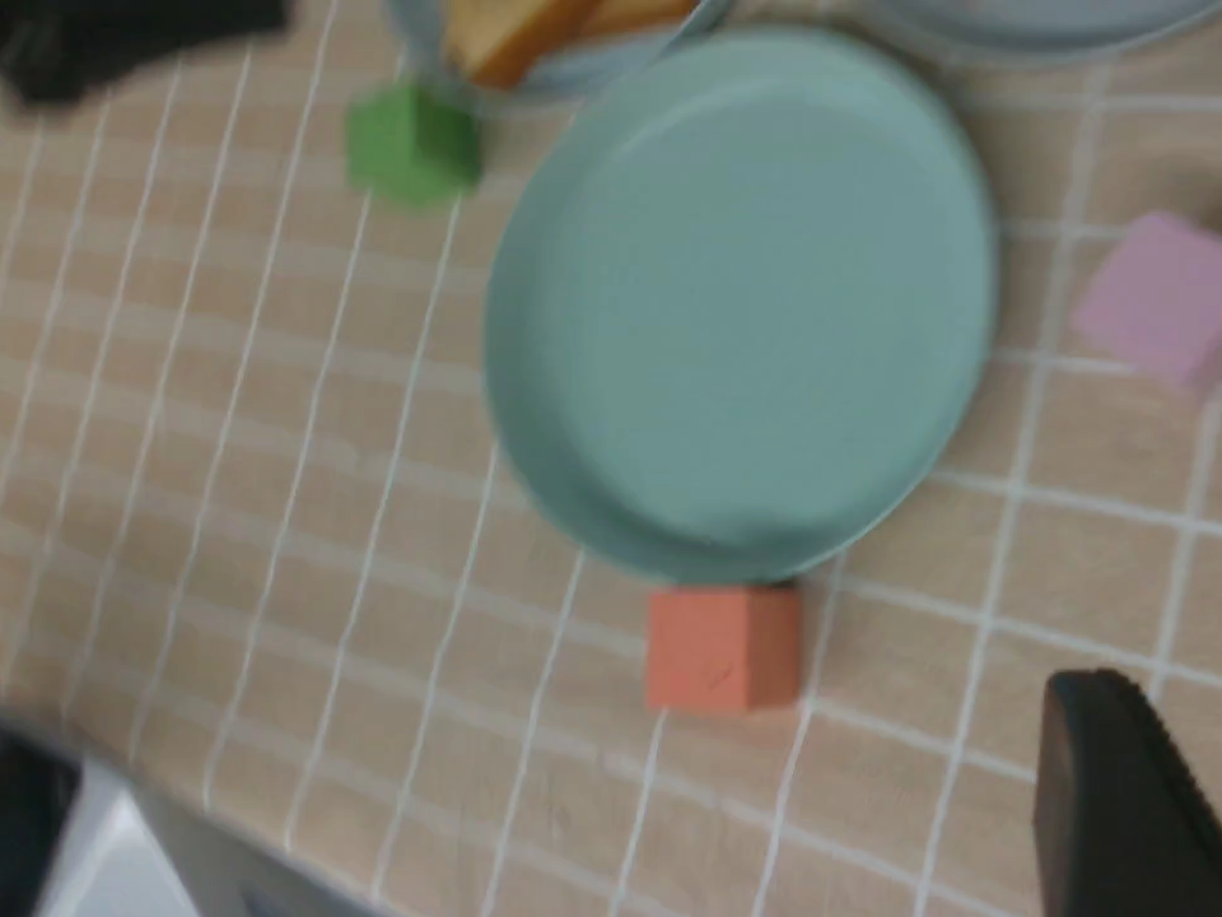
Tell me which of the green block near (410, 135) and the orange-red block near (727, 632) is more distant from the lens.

green block

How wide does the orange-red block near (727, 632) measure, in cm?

4.7

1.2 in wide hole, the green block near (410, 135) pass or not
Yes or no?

no

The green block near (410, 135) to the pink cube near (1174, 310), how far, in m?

0.279

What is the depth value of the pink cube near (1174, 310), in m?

0.291

